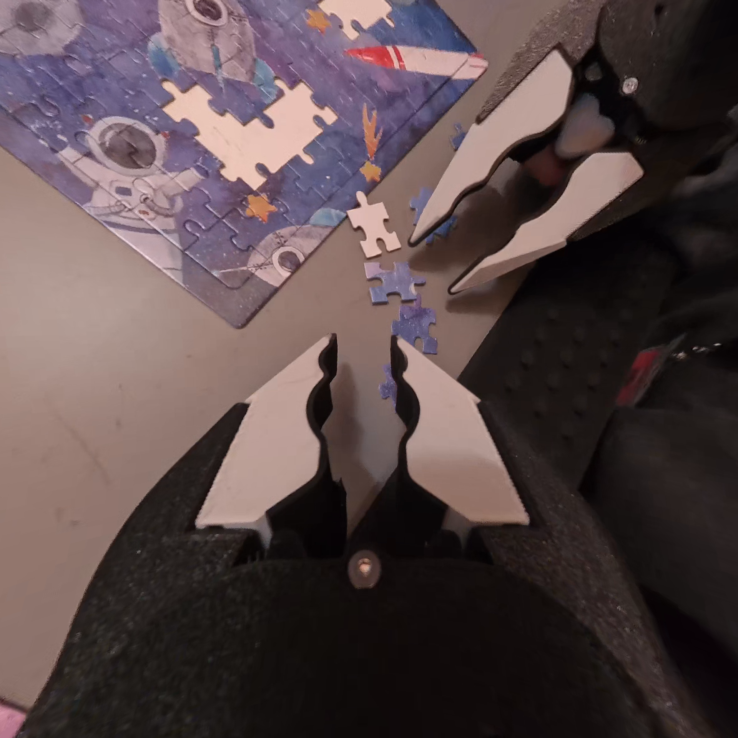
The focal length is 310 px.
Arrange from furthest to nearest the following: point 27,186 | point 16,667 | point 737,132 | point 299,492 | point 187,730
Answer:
point 737,132 > point 27,186 > point 16,667 > point 299,492 > point 187,730

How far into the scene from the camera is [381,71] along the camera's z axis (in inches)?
8.69

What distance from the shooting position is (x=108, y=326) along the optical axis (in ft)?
0.485

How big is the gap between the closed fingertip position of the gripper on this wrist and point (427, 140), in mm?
175

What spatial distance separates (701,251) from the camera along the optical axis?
0.244 metres

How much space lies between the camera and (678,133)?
14.0cm

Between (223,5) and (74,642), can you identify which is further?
(223,5)

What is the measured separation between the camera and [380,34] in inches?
8.85

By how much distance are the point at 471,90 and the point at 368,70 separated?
89 millimetres

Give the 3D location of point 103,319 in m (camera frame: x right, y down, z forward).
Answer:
(-0.127, -0.023, 0.148)

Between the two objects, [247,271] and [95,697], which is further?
[247,271]

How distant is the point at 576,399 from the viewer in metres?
0.205

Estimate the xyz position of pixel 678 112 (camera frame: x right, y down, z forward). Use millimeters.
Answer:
(135, -112, 135)

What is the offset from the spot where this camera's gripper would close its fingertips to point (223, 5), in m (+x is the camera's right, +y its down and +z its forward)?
(-0.088, -0.206, 0.035)

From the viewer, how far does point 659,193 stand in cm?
14.8

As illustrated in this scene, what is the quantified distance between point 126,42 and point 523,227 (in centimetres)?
23.6

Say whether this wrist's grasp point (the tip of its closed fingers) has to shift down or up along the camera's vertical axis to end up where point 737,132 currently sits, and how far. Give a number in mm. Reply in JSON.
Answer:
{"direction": "up", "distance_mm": 127}

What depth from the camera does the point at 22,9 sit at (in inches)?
6.01

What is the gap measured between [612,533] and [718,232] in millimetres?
242

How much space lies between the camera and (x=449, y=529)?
6.6 centimetres

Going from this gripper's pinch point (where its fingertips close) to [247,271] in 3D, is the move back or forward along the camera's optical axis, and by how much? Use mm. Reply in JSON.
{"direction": "forward", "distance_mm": 20}

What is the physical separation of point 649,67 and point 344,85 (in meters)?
0.168

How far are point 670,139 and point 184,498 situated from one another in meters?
0.234

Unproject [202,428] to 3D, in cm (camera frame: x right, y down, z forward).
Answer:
(-8.4, 3.0, 15.5)

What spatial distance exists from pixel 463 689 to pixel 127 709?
42 millimetres

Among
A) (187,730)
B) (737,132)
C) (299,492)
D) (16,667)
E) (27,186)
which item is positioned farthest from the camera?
(737,132)

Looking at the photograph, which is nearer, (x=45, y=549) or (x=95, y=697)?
(x=95, y=697)
